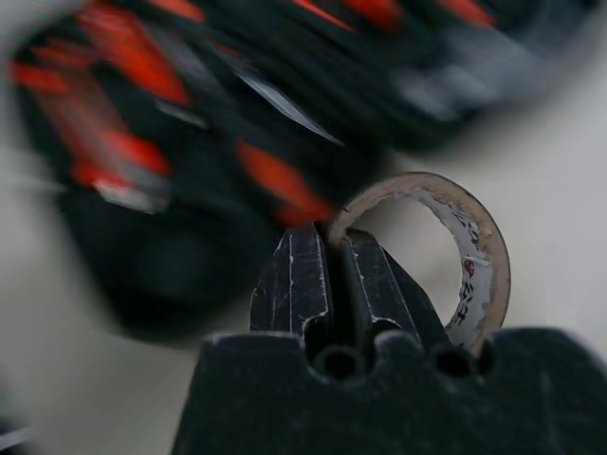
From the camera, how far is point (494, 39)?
17.6 centimetres

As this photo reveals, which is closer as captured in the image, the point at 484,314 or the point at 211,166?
the point at 484,314

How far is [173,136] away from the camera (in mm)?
190

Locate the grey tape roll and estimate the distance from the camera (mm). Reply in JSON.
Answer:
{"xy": [480, 260], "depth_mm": 88}

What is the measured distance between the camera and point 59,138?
19.1 centimetres

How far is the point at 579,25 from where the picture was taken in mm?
172

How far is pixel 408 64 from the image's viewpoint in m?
0.18

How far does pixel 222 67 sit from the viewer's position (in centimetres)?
19.5

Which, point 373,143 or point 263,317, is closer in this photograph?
point 263,317

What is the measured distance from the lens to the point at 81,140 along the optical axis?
18.8 centimetres

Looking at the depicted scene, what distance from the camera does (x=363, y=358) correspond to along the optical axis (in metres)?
0.06

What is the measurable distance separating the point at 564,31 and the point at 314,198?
139 millimetres

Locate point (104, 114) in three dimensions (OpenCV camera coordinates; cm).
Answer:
(-10.0, -5.7, 19.3)

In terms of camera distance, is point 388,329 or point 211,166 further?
point 211,166

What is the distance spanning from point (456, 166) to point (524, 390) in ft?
0.42

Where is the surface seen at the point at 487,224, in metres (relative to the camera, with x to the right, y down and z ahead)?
(0.044, 0.000, 0.088)

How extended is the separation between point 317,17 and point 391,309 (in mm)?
177

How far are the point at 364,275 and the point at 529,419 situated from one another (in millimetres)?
34
